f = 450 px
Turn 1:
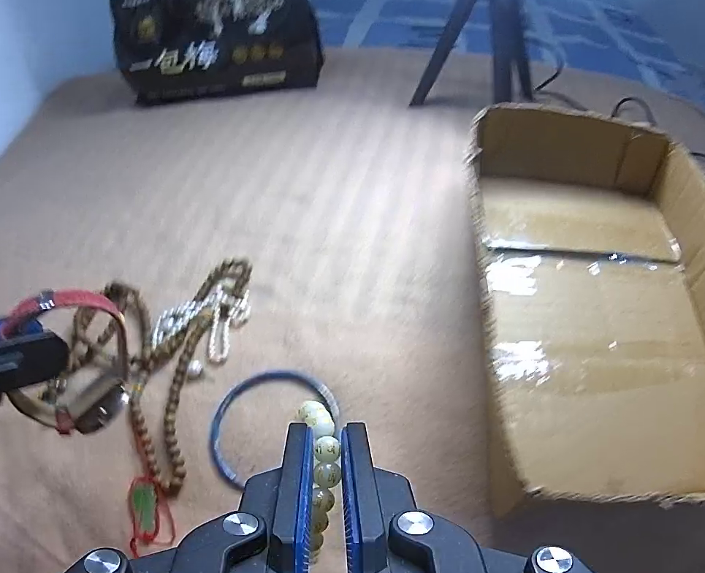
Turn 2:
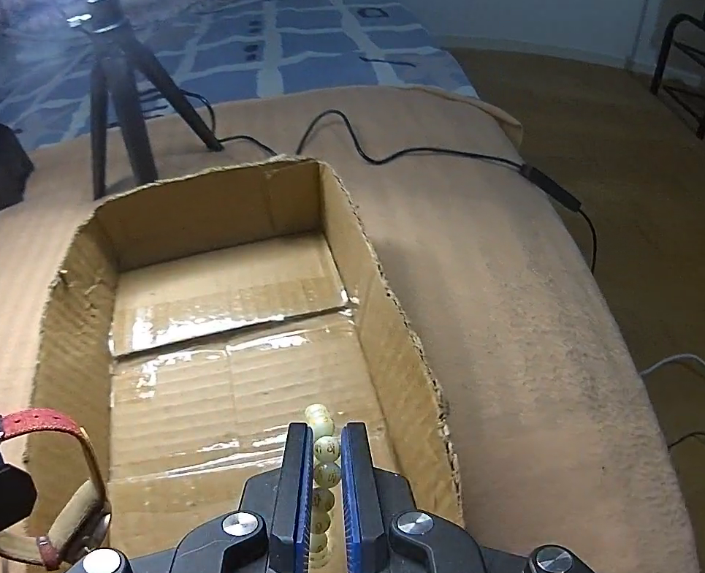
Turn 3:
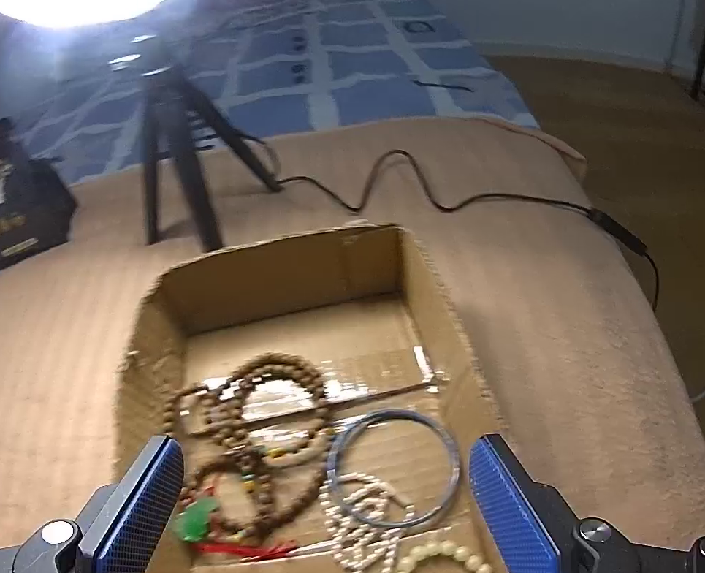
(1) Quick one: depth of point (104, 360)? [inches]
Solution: about 11.9in
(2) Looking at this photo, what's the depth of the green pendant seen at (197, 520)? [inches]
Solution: about 8.1in
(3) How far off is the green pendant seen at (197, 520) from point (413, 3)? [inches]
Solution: about 42.9in
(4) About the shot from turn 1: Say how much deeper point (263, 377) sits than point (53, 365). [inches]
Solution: about 4.4in
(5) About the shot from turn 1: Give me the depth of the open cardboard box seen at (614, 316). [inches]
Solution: about 9.7in
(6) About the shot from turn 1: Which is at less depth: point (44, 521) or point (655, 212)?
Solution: point (44, 521)
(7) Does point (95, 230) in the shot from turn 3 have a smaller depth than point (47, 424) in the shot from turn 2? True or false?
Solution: false
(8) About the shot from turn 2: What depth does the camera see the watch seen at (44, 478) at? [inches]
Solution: about 6.0in
